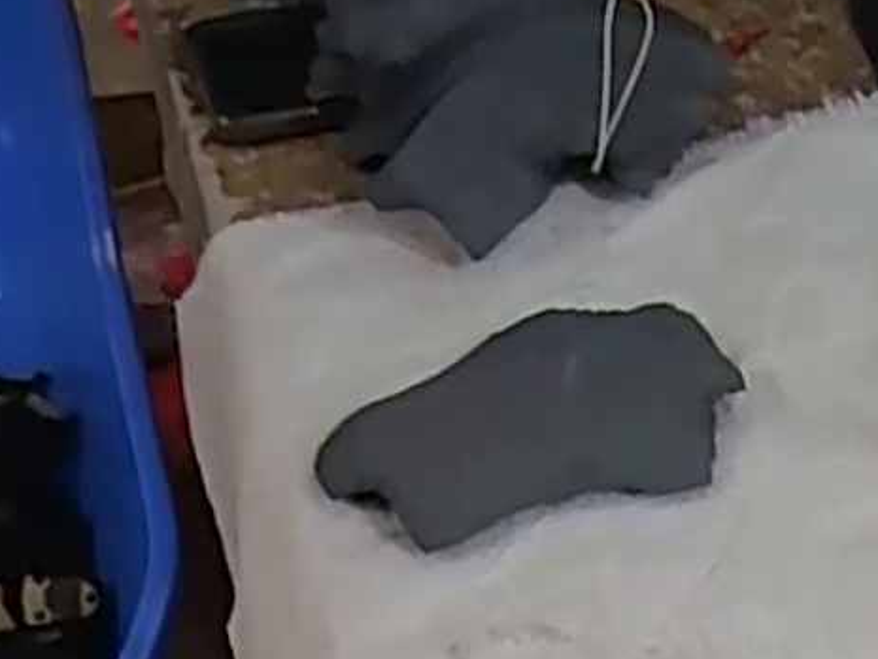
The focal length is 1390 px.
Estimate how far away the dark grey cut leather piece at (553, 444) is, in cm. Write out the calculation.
Edge pixels: (316, 476), (742, 375)
Actual size ≈ 13.0 cm
Apparent size = √((742 - 316)² + (476 - 375)²) = 438 px
Distance = focal length · actual size / apparent size = 1390 · 13.0 / 438 = 41.3 cm
